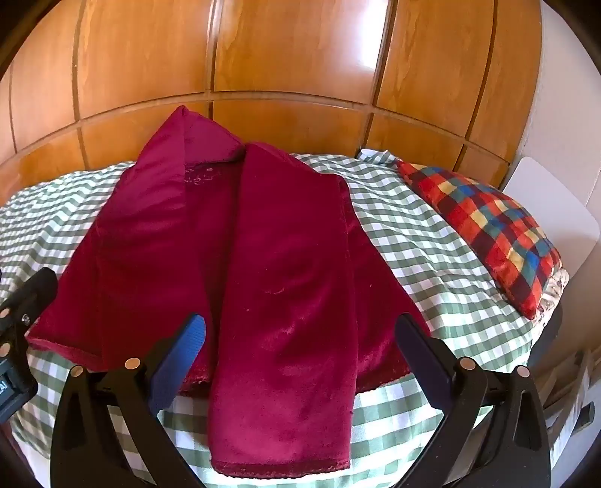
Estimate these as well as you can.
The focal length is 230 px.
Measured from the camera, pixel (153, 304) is 16.1cm away.
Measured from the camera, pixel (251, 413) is 11.7cm away.
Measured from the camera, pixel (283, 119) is 47.0cm away.
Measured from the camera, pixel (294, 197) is 30.1cm away.
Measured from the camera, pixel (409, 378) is 16.7cm away.
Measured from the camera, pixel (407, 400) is 15.2cm away.
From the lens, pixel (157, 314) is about 15.5cm away.
